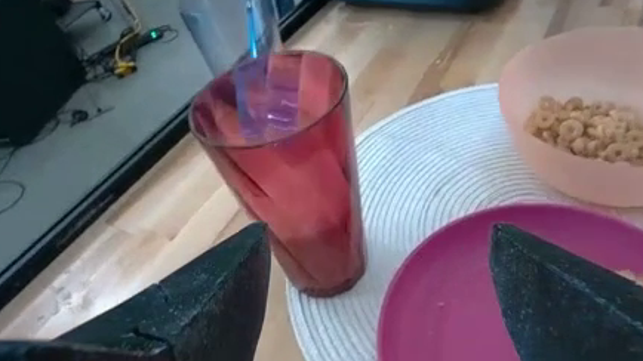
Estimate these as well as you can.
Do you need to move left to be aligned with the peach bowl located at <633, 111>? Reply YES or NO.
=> NO
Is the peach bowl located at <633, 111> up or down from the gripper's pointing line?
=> down
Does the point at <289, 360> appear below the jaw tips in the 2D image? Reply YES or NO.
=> YES
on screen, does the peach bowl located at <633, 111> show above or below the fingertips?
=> above
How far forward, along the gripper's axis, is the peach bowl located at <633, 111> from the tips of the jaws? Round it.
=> approximately 30 cm
